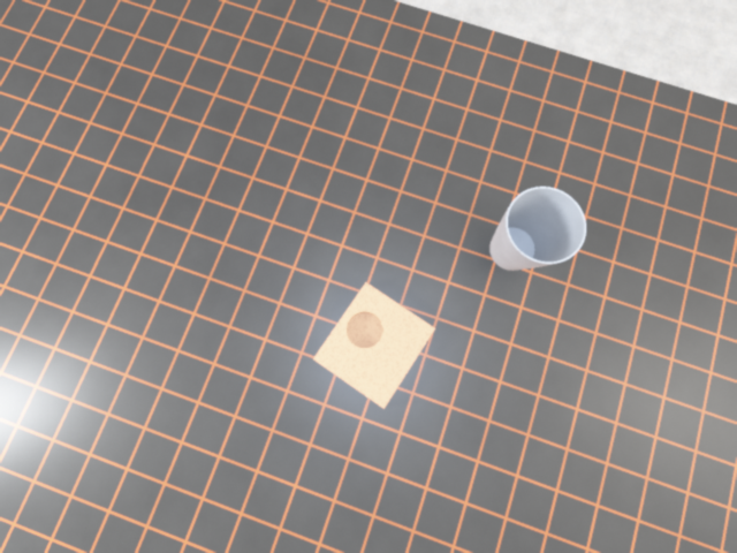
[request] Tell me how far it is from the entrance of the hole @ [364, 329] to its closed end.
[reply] 1.0 centimeters.
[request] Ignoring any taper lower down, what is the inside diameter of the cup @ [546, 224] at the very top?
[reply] 6.1 centimeters.
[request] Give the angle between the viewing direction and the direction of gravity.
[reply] 11°.
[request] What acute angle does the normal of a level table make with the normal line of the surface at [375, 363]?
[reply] 0°.
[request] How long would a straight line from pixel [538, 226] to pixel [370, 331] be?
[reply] 18.3 centimeters.
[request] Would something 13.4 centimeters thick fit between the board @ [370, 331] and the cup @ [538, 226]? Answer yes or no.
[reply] No.
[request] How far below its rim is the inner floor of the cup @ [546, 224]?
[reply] 7.3 centimeters.
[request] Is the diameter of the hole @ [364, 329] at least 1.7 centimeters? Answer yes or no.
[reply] Yes.
